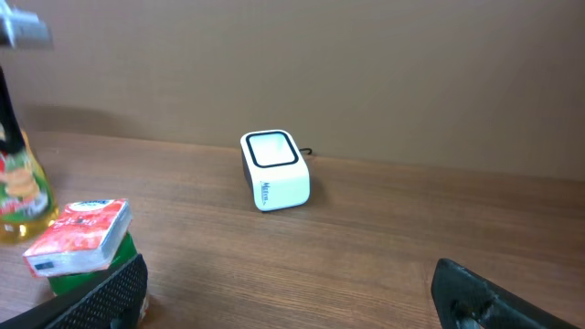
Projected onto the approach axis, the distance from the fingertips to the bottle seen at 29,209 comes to 17 cm.
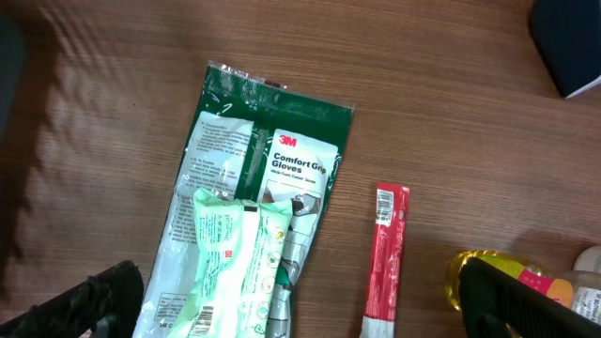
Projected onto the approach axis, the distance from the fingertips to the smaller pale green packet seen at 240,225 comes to 12 cm.
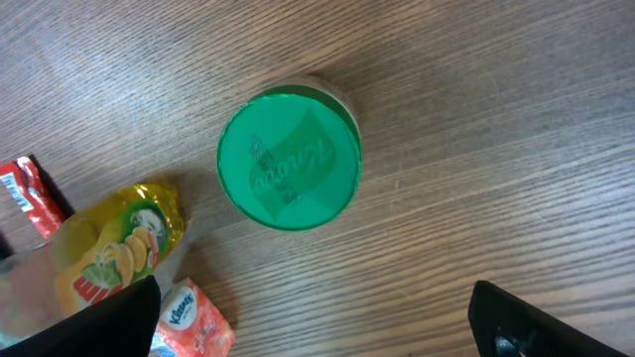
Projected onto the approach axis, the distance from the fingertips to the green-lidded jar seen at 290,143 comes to 6 cm.
